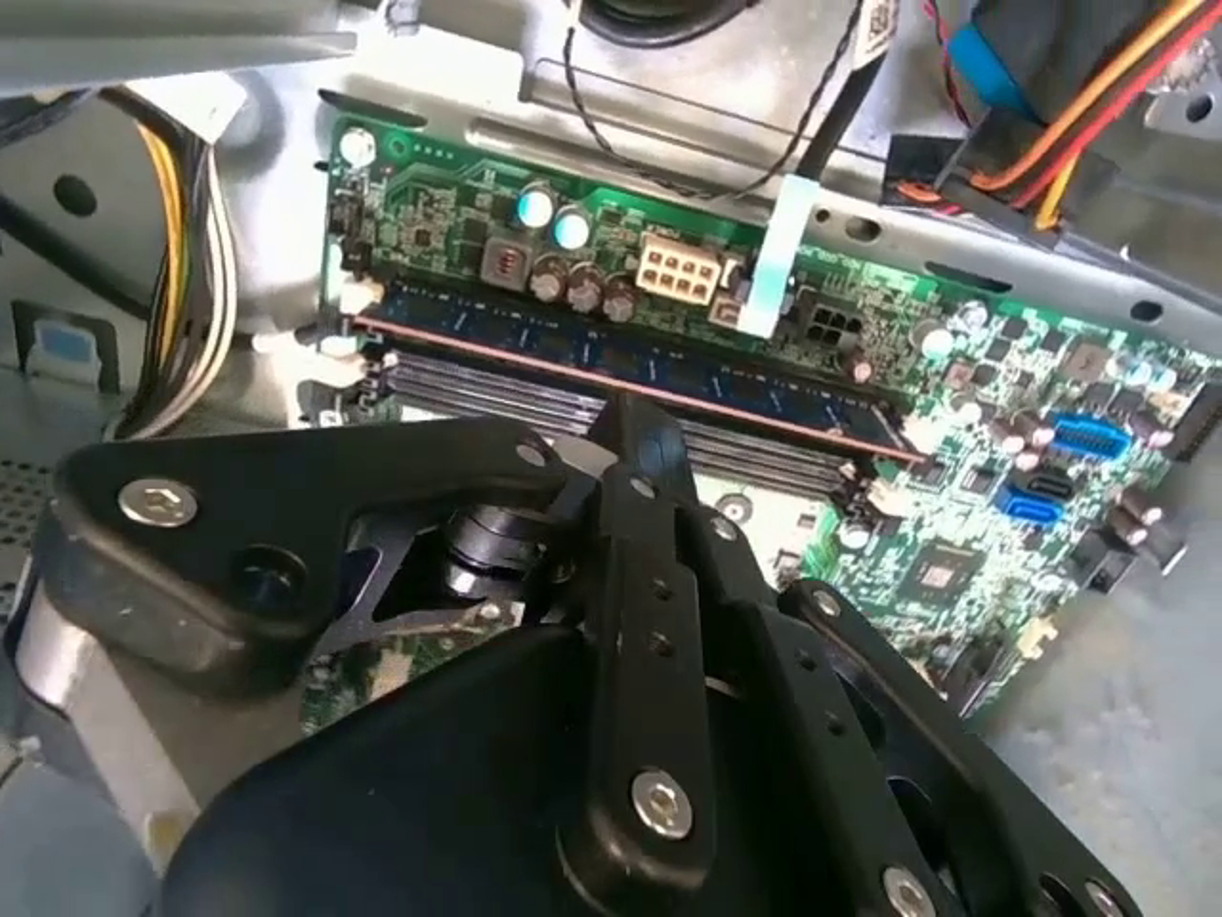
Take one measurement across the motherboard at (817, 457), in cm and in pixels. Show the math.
Physical span ~ 24.2 cm
Opposite edges: (330, 322), (1178, 557)
Apparent span = sqrt((1178 - 330)**2 + (557 - 322)**2) = 880 px
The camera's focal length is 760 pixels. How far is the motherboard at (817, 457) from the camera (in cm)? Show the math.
Depth = focal length * physical span / apparent span = 760 * 24.2 / 880 = 20.9 cm
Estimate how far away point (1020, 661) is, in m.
0.259
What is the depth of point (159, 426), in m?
0.197
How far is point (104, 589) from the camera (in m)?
0.064
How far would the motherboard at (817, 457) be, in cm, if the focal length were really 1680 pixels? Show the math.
Depth = focal length * physical span / apparent span = 1680 * 24.2 / 880 = 46.2 cm
